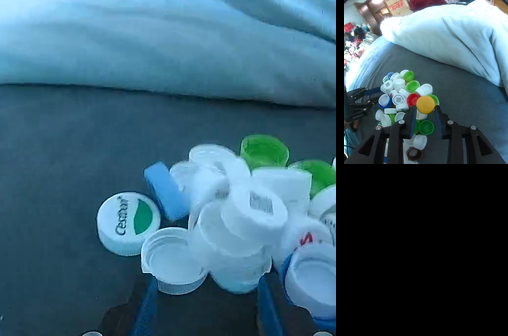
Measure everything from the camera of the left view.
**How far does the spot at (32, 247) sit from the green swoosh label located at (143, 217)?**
0.060 m

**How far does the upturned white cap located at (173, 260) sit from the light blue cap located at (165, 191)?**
0.036 m

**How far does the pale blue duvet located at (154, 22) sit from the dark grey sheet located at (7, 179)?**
0.183 m

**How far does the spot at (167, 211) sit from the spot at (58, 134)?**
0.109 m

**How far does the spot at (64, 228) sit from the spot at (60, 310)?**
0.045 m

